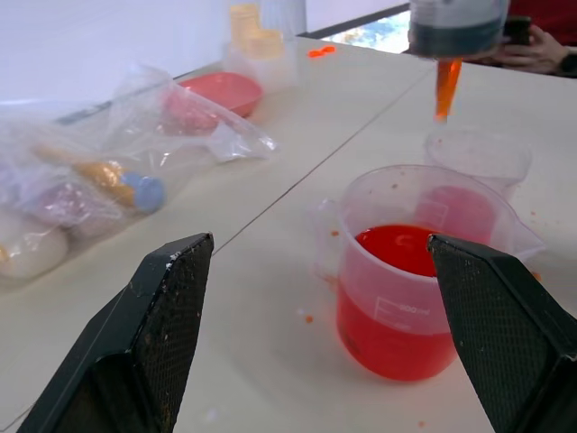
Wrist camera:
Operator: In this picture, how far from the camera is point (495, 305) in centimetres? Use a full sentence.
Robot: Point (495, 305) is at a depth of 7.1 centimeters.
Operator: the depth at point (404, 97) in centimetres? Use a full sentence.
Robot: The estimated depth of point (404, 97) from the camera is 54.2 centimeters.
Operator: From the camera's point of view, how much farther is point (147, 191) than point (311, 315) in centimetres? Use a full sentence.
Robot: The front-to-back separation from point (311, 315) back to point (147, 191) is 8.5 centimeters.
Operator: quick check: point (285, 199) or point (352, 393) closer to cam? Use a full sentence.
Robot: Comparing point (285, 199) and point (352, 393), the smaller distance from the camera belongs to point (352, 393).
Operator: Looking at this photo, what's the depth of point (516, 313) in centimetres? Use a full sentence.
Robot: Along the camera's viewing axis, point (516, 313) is 6.5 centimeters out.
